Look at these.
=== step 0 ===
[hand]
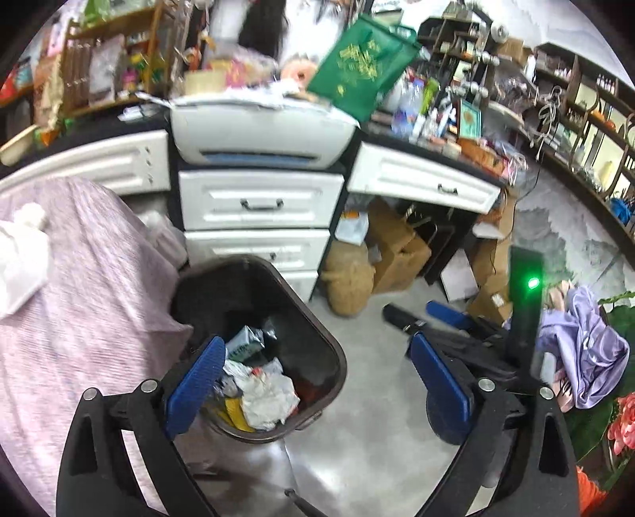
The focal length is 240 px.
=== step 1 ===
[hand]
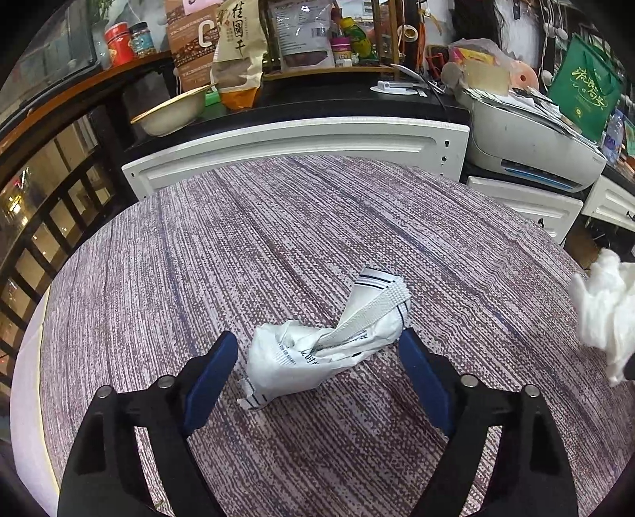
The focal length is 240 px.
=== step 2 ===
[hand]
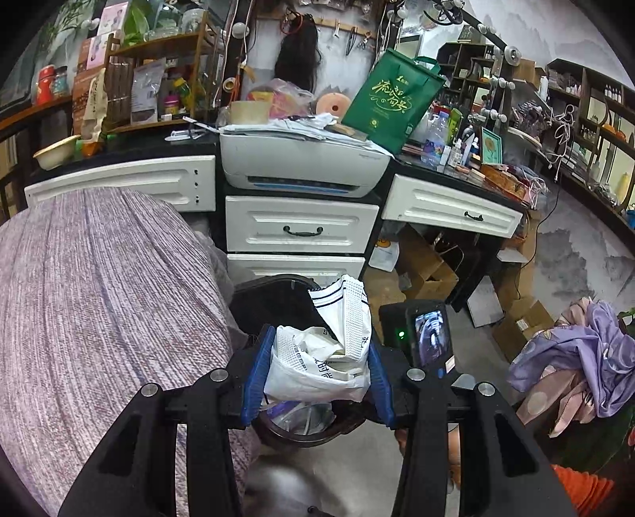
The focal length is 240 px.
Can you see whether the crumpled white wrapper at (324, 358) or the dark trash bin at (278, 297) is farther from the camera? the dark trash bin
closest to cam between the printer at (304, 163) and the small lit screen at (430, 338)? the small lit screen
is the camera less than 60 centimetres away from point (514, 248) no
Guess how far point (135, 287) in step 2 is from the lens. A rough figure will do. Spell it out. eighteen centimetres
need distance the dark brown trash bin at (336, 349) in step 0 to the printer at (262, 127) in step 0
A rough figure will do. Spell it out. forty-four centimetres
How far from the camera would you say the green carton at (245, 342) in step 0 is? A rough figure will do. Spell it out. fifty-two centimetres
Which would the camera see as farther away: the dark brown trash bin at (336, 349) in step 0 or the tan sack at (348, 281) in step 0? the tan sack
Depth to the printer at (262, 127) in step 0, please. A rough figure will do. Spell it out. forty-four centimetres
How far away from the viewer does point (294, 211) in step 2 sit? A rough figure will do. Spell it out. sixty-four centimetres
